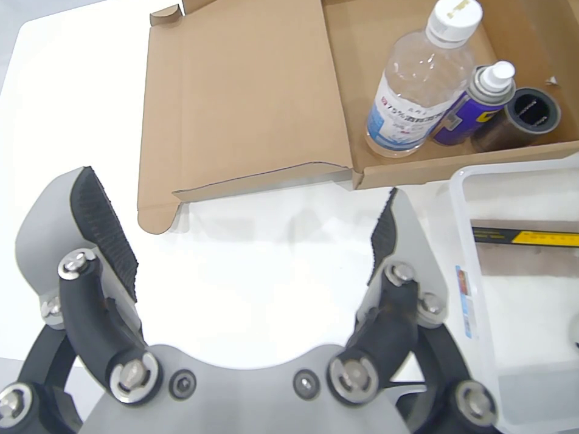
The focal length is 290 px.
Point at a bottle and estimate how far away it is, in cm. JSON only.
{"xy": [430, 64], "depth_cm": 21.1}
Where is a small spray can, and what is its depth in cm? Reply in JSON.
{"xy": [492, 86], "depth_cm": 24.2}
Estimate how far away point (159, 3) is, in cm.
49.0
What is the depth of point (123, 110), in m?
0.44
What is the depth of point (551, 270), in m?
0.28
